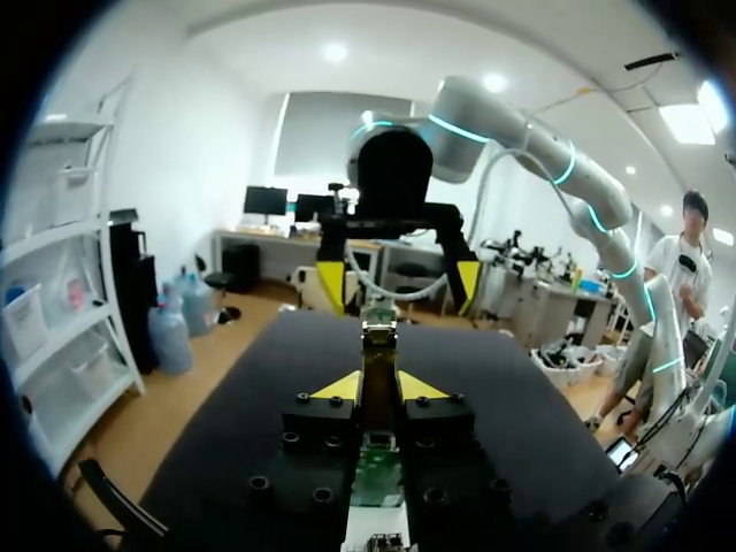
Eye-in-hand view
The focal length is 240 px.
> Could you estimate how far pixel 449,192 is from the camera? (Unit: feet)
9.0 feet
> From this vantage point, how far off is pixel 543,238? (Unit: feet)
8.7 feet
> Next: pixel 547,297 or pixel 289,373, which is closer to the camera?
pixel 289,373
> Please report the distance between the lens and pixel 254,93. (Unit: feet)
6.7 feet
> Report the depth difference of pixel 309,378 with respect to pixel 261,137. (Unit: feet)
-7.0 feet
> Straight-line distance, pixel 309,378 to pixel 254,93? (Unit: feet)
10.9 feet
